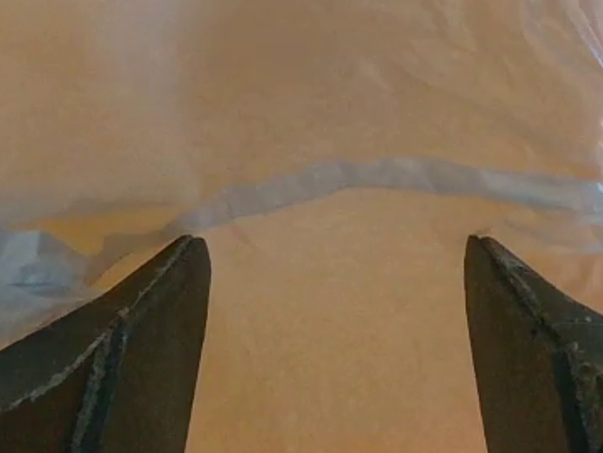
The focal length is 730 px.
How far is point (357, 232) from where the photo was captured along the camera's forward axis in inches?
9.89

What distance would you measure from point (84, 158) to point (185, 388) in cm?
11.4

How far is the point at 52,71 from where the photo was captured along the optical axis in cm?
22.0

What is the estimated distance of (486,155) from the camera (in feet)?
0.778

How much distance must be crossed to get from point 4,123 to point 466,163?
0.147 meters

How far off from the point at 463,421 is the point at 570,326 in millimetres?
179

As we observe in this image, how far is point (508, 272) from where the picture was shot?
0.400 ft

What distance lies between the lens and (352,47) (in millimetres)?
225

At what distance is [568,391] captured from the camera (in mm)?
87

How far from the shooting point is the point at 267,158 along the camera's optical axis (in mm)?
238

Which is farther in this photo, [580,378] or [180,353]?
[180,353]

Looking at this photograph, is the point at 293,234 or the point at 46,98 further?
the point at 293,234

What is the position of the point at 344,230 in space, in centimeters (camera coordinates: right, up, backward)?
(1.5, -0.1, -25.1)

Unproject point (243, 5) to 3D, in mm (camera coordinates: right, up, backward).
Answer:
(-17, 67, -216)

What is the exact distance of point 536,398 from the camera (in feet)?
0.330

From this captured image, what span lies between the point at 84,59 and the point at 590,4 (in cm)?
15.9

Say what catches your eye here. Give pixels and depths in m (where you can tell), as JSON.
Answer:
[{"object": "orange wall", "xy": [334, 398], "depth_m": 0.262}, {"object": "bag film", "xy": [118, 12]}]

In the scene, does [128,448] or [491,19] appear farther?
[491,19]
